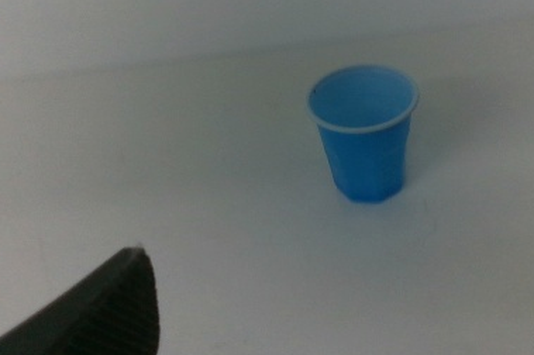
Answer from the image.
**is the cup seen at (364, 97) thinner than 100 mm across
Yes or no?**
Yes

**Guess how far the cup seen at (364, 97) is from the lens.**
43 cm

